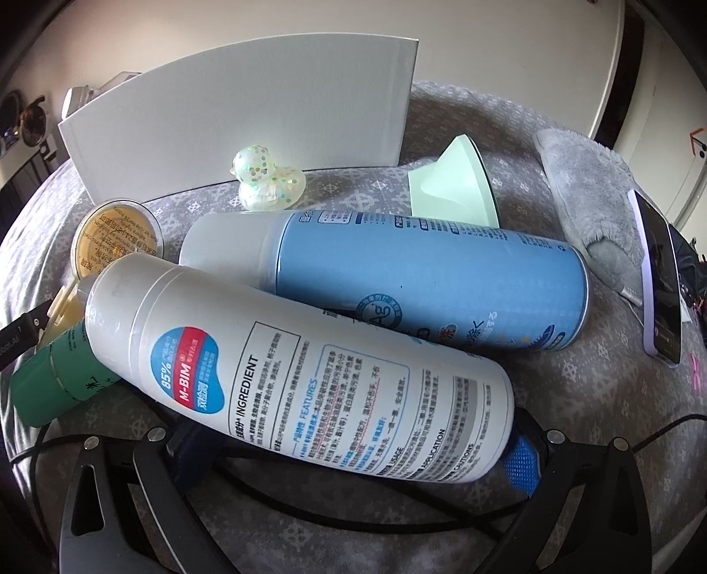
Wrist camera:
[request] How much distance separates the camera from pixel x=519, y=313, in inches?
[reply] around 3.5 inches
[request] Which has the lower depth value, the blue spray can @ x=420, y=278 or the white box @ x=248, y=115?
[reply] the blue spray can
[request] checking depth order, pixel x=414, y=344 or pixel x=203, y=123 nearer the camera?
[reply] pixel x=414, y=344
